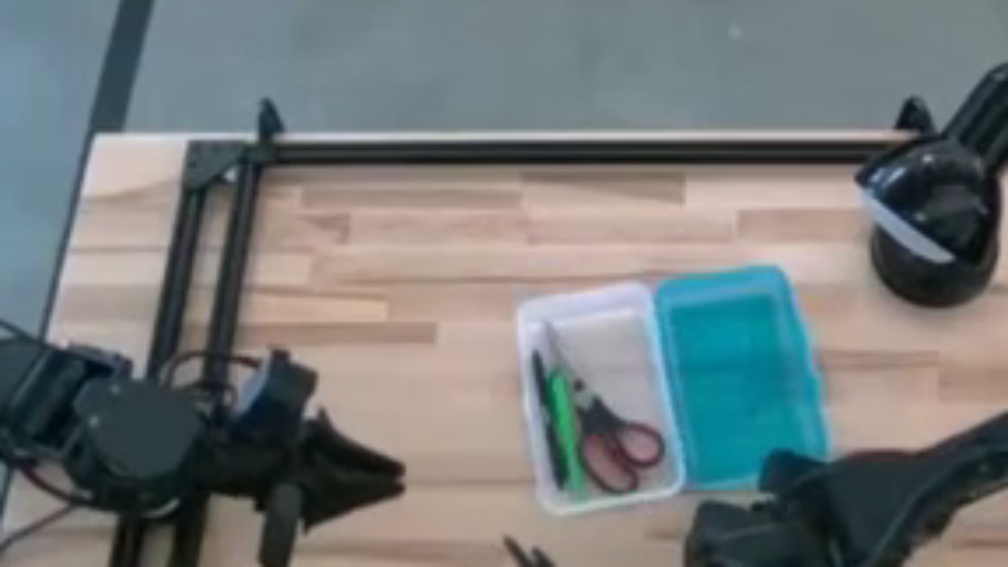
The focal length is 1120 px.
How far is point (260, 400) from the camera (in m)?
0.77
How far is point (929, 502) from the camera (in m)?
0.72
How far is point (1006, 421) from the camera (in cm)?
70.0
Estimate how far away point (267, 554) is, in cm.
74.5
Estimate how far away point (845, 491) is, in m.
0.74
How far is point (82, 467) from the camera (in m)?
0.89
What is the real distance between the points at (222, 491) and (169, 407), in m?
0.11
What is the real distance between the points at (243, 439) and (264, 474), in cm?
3.1
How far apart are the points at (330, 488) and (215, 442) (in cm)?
8.9
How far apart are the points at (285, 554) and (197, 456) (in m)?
0.10
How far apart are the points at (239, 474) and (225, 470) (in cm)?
1.0
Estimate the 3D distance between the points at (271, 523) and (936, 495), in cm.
43.4
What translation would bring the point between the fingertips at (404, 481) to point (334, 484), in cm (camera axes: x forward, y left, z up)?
-3.6, 4.4, 0.3
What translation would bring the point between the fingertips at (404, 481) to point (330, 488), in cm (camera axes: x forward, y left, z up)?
-3.5, 4.7, 0.0
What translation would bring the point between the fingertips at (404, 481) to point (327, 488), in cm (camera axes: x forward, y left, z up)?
-3.6, 4.9, 0.0
